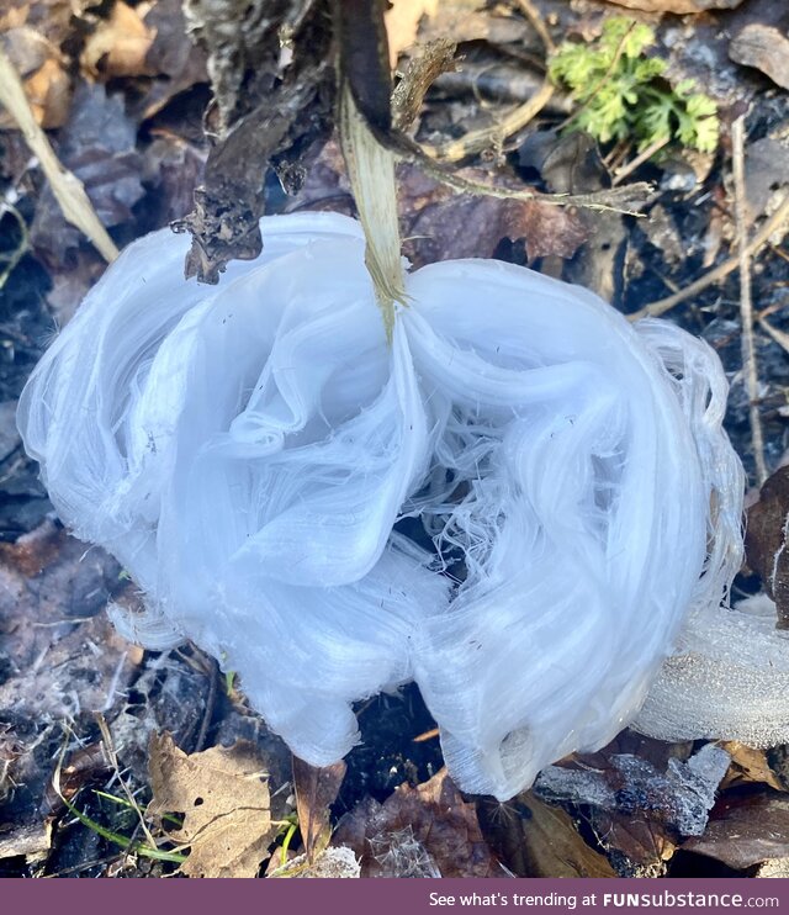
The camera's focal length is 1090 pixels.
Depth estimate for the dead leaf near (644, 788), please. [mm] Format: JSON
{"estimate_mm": 183}

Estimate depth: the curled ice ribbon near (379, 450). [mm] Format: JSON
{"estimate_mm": 177}

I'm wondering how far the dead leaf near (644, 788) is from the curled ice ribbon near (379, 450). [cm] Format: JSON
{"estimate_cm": 7.2}

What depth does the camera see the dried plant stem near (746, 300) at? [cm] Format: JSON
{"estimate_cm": 20.6}

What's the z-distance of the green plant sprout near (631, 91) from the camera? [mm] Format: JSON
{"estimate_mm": 212}

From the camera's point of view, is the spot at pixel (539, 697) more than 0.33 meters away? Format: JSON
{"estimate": false}

